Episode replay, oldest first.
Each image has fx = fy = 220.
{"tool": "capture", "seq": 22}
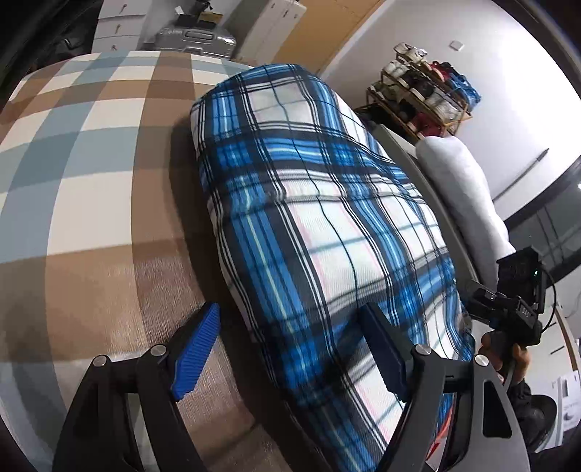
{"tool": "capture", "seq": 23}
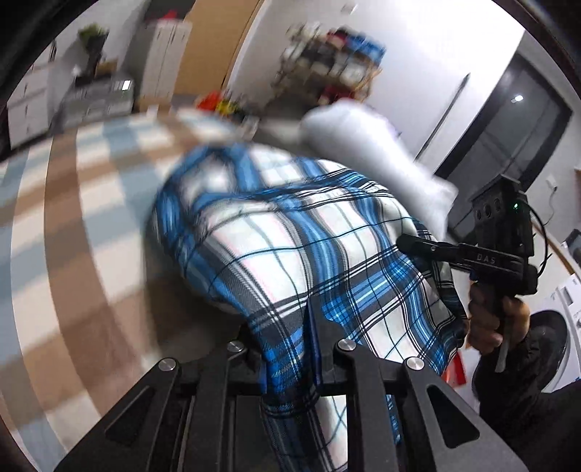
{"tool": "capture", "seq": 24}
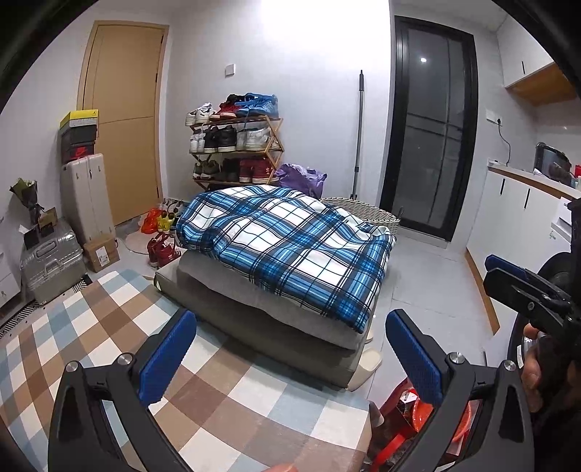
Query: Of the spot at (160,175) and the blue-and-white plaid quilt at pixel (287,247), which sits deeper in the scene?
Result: spot at (160,175)
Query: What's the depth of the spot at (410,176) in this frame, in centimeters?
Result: 100.3
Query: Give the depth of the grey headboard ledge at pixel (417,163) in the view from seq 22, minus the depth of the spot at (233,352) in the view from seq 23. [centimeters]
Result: 23.2
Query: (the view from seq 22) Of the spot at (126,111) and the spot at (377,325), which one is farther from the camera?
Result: spot at (126,111)
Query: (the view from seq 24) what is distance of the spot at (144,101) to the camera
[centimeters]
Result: 109.6
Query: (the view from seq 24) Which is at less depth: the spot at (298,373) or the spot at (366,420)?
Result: spot at (366,420)
